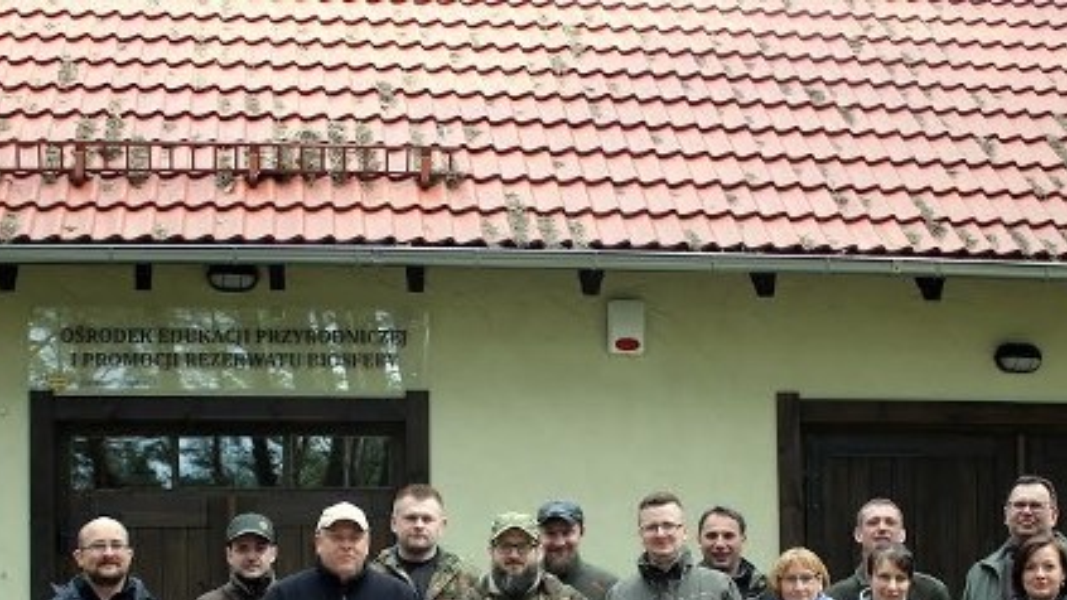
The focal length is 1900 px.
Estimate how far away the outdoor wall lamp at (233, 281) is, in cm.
932.8
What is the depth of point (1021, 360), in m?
10.023
